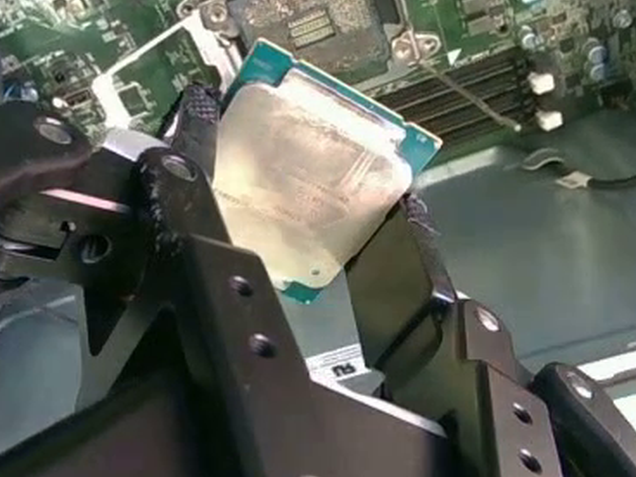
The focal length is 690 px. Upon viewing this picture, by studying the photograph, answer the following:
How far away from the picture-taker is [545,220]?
0.301m

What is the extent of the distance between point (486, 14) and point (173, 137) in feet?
0.710

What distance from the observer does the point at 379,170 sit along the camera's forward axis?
14.3 cm

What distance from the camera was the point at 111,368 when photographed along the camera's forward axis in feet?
0.315

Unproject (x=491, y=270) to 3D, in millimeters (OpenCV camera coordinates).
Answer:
(70, 13, 288)

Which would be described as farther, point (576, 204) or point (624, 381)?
point (576, 204)

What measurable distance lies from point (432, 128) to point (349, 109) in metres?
0.206

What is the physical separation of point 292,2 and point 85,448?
26.0 centimetres

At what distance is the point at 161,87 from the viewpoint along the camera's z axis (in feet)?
1.032

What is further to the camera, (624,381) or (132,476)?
(624,381)

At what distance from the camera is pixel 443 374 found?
0.110 m

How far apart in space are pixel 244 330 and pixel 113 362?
0.028 metres

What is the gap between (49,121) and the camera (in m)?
0.100

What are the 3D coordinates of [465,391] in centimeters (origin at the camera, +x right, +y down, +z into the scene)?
(2.1, 2.2, 10.1)

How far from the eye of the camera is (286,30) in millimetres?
300

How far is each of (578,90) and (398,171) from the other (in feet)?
0.730

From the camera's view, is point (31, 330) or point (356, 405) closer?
point (356, 405)

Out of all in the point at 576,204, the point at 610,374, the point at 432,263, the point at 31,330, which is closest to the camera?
the point at 432,263

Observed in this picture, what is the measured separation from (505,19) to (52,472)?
29.5cm

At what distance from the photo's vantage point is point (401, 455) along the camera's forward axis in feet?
0.283

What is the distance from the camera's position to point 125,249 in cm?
10.5

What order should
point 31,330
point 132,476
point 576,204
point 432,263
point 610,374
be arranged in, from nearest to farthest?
point 132,476, point 432,263, point 610,374, point 576,204, point 31,330

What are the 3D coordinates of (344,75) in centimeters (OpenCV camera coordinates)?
(1.2, -7.5, 31.5)
